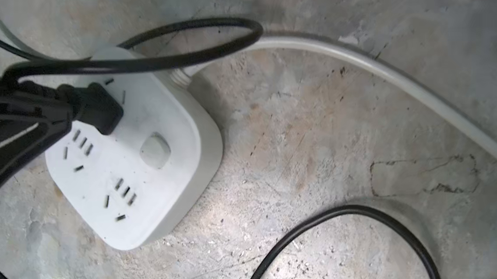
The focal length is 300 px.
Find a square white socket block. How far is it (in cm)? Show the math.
Position in the image: (132, 178)
Edge pixels: (81, 216), (176, 87)
Span in the image = sqrt((176 - 81)**2 + (216 - 87)**2) = 160 px
True span ~ 9.8 cm
Distance = focal length * true span / span in the image = 300 * 9.8 / 160 = 18.4 cm
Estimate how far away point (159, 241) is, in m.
0.209
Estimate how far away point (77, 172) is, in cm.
18.6
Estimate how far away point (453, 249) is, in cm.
16.2
